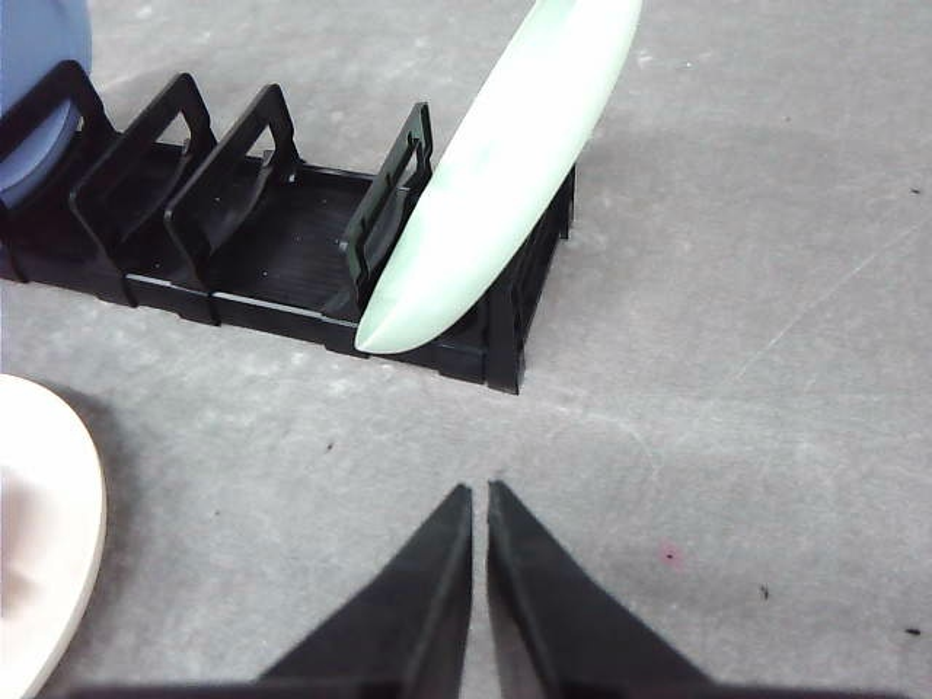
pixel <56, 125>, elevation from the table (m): 0.056
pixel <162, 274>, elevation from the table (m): 0.022
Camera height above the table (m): 0.274
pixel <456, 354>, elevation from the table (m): 0.018
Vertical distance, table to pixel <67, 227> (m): 0.019
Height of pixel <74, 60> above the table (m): 0.077
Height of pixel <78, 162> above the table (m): 0.029
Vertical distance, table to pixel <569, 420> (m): 0.000
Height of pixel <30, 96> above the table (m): 0.079
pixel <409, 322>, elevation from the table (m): 0.090
